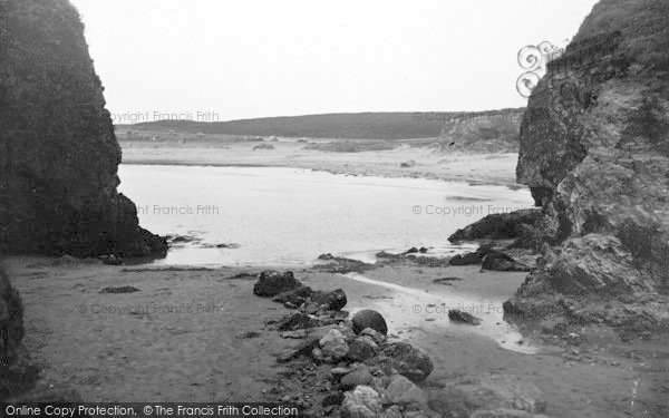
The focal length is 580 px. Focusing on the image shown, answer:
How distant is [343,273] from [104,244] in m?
9.57

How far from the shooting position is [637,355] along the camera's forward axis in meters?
10.1

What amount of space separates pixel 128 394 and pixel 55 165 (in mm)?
14937

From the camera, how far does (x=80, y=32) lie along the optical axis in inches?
864

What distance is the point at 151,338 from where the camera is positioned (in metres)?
10.7

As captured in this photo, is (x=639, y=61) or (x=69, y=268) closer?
(x=639, y=61)

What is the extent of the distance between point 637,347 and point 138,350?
28.9ft

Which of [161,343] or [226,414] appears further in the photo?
[161,343]

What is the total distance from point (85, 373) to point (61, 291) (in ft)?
21.2

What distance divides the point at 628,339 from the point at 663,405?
8.76 ft

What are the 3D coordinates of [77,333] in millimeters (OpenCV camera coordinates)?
(-4778, 2322, 10852)

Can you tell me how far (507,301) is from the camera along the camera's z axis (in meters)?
13.1

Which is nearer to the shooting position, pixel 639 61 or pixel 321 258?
pixel 639 61

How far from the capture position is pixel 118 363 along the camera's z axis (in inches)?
368

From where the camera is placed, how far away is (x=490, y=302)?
14070mm

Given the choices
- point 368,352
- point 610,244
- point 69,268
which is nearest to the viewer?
point 368,352

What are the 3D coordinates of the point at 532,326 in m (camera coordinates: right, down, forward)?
(4.07, 2.41, 12.01)

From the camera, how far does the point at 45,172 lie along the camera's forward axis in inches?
809

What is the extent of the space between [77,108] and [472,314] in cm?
1624

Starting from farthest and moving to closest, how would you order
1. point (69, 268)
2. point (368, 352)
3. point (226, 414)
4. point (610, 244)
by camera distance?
point (69, 268), point (610, 244), point (368, 352), point (226, 414)

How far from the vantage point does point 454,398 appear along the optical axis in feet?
26.7

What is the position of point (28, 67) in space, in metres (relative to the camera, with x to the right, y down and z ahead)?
(-10.55, -4.88, 20.11)

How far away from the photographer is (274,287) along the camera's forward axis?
1448 cm
